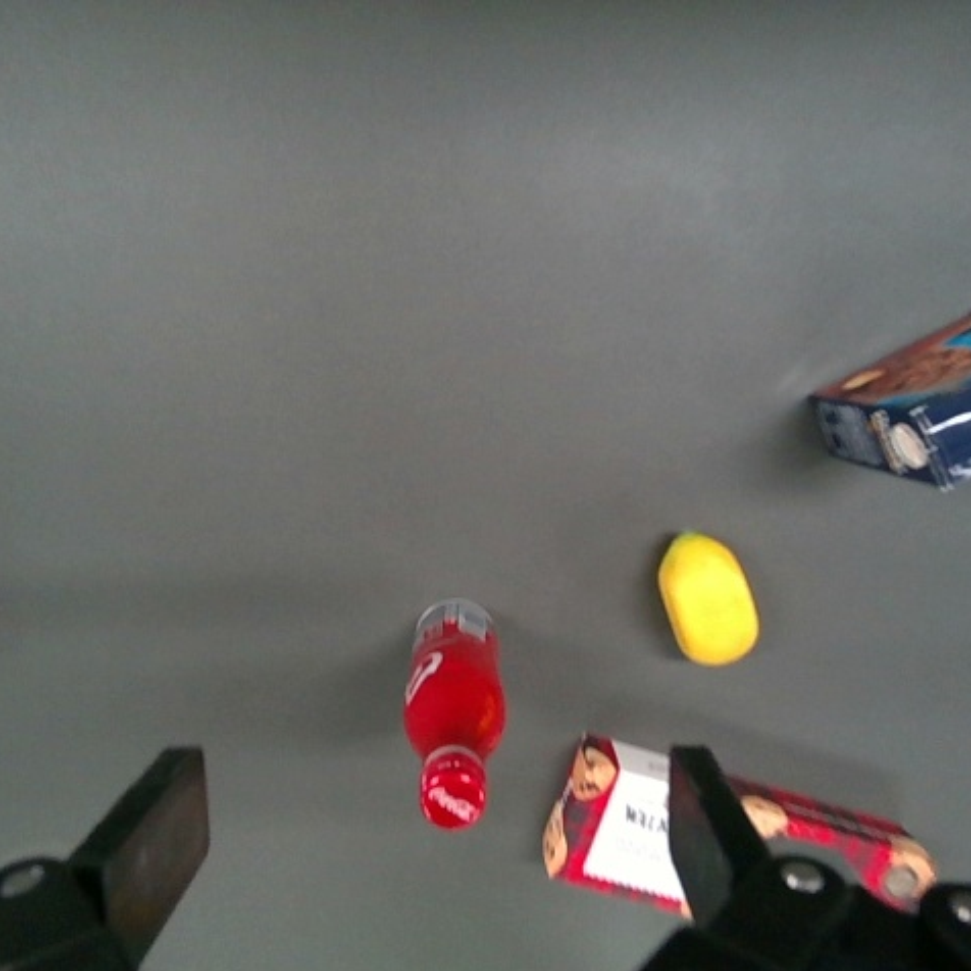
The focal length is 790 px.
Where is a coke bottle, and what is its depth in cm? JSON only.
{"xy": [453, 692], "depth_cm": 38.3}
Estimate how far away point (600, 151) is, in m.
0.460
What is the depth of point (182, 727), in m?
0.515
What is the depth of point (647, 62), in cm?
45.2
